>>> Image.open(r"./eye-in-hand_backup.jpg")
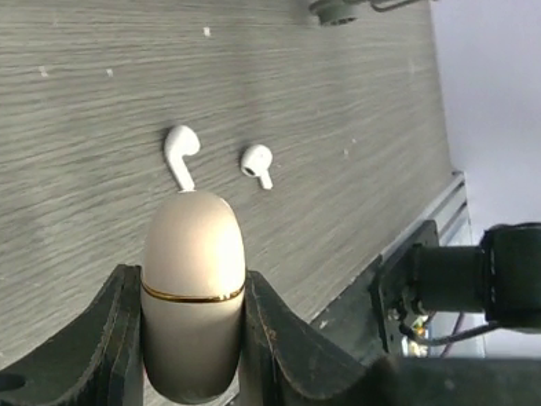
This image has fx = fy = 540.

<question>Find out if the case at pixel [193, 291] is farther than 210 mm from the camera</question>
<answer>No.</answer>
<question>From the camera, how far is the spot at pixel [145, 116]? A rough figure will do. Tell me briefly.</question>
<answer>Around 238 mm.</answer>
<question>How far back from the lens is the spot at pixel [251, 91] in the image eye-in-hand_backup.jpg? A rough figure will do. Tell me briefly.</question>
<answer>Maybe 318 mm.</answer>
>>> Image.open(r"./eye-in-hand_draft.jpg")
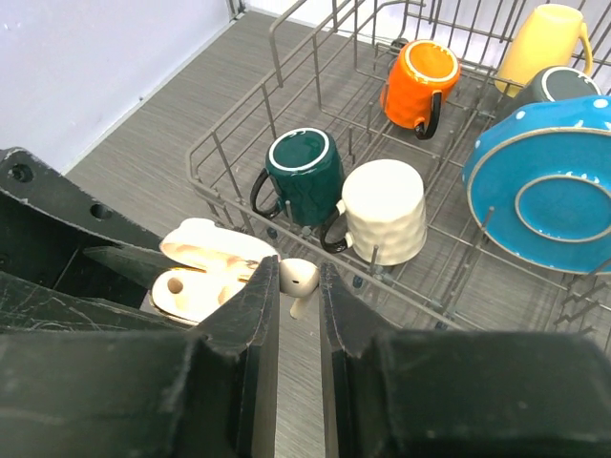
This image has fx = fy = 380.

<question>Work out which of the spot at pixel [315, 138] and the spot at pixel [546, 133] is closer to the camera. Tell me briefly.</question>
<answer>Looks like the spot at pixel [546, 133].</answer>
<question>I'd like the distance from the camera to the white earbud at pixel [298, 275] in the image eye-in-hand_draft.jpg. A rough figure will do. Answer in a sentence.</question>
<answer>The camera is 146 mm from the white earbud at pixel [298, 275] in the image eye-in-hand_draft.jpg.</answer>
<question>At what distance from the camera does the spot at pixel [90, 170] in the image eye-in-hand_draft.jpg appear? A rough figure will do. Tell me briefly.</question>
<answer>587 mm from the camera.</answer>
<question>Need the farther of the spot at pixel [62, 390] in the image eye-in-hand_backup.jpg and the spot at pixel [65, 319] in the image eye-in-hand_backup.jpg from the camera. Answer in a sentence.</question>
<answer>The spot at pixel [65, 319] in the image eye-in-hand_backup.jpg is farther.</answer>
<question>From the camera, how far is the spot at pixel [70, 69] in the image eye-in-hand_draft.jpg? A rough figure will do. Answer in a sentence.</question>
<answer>It's about 599 mm away.</answer>
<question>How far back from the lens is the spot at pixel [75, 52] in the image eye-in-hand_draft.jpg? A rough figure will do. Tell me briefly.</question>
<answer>About 593 mm from the camera.</answer>
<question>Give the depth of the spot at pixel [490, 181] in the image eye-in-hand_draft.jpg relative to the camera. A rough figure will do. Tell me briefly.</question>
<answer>Maybe 360 mm.</answer>
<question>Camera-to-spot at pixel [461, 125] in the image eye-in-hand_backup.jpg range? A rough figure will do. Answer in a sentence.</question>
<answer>It's 776 mm away.</answer>
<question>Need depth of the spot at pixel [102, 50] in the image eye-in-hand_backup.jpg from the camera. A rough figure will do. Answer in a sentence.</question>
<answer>It's 218 mm away.</answer>
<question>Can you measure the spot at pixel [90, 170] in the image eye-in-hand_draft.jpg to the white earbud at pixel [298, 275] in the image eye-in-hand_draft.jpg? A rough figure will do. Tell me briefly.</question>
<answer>Close to 567 mm.</answer>
